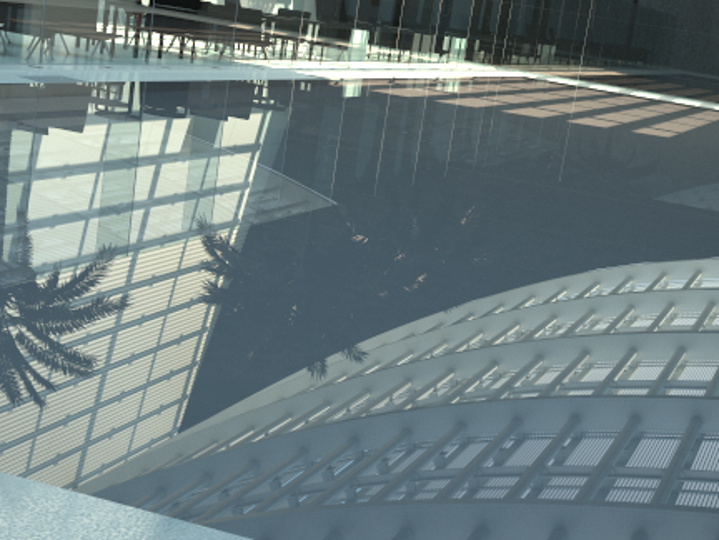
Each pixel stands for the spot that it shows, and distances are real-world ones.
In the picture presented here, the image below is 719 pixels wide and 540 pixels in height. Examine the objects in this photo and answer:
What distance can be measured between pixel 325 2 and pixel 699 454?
2210cm

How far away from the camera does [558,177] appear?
48.5 ft

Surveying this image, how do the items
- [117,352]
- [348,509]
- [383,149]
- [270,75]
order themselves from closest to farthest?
1. [348,509]
2. [117,352]
3. [383,149]
4. [270,75]

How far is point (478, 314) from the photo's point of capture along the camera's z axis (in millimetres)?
7483

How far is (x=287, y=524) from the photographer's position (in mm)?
4146

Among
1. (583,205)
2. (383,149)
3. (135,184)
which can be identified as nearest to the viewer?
(135,184)

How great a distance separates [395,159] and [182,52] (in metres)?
8.38

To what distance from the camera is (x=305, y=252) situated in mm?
8478

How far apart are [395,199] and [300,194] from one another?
0.88 metres

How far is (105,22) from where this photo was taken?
19.4 meters

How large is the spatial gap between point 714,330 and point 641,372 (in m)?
1.44

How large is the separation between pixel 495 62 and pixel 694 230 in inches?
1103

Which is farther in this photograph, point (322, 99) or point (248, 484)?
point (322, 99)

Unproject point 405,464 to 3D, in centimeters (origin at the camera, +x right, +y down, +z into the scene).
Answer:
(15, 65, 485)

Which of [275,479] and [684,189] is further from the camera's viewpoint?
[684,189]

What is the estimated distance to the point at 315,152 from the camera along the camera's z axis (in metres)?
13.6

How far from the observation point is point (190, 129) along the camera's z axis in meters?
14.0

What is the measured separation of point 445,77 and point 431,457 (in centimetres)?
2699

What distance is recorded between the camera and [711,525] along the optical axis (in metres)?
4.68

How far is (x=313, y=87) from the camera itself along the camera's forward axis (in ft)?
72.8

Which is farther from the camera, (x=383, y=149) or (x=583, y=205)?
(x=383, y=149)

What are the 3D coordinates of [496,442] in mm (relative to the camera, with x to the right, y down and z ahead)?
(502, 631, 5259)

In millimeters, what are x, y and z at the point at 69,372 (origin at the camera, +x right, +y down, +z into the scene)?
(-1065, 379, 5343)
